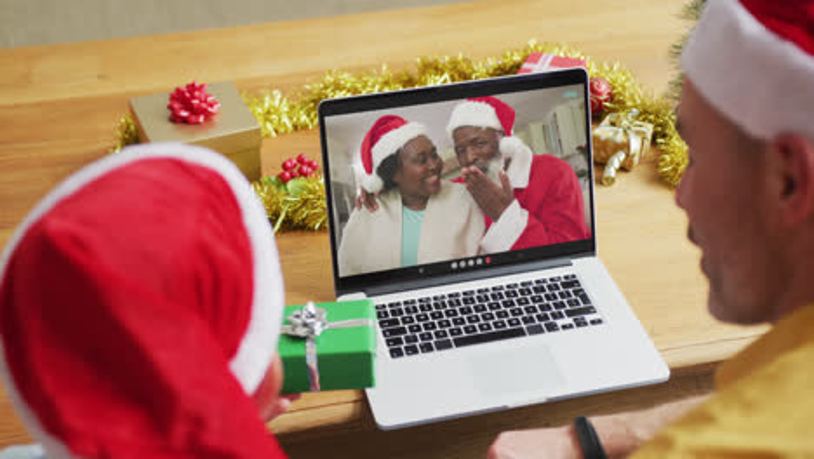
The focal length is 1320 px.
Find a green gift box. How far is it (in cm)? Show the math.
Location: (329, 346)
Edges: (284, 367), (374, 324)
Apparent size = sqrt((374 - 284)^2 + (367 - 324)^2) = 100 px
Physical size ≈ 11.6 cm
Depth = focal length * physical size / apparent size = 1320 * 11.6 / 100 = 153.1 cm
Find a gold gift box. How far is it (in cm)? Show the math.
Location: (209, 133)
Edges: (131, 108), (261, 141)
Apparent size = sqrt((261 - 131)^2 + (141 - 108)^2) = 134 px
Physical size ≈ 19.1 cm
Depth = focal length * physical size / apparent size = 1320 * 19.1 / 134 = 188.1 cm
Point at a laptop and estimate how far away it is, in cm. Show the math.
Location: (489, 294)
Edges: (423, 89), (531, 402)
Apparent size = sqrt((531 - 423)^2 + (402 - 89)^2) = 331 px
Physical size ≈ 42.2 cm
Depth = focal length * physical size / apparent size = 1320 * 42.2 / 331 = 168.3 cm
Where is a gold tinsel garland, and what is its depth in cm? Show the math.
Location: (428, 72)
Edges: (120, 145), (668, 98)
Apparent size = sqrt((668 - 120)^2 + (145 - 98)^2) = 550 px
Physical size ≈ 84.2 cm
Depth = focal length * physical size / apparent size = 1320 * 84.2 / 550 = 202.1 cm
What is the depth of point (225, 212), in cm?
122.6
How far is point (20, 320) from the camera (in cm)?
113.9
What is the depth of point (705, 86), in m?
1.324
